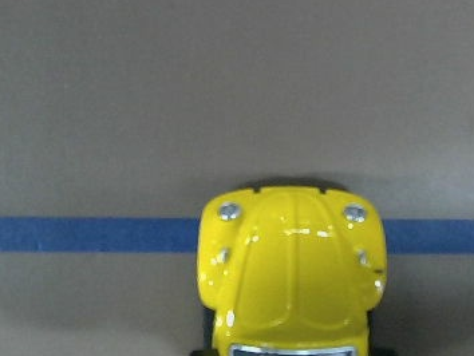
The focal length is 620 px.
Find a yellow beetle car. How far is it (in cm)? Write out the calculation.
Position in the image: (292, 256)
Endpoints: (213, 331), (367, 331)
Apparent size = 367 − 213 = 154 px
Real size ≈ 3.7 cm
Depth = focal length × real size / apparent size = 620 × 3.7 / 154 = 14.9 cm
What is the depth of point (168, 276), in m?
0.18
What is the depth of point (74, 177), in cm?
17.6
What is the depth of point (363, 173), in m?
0.18
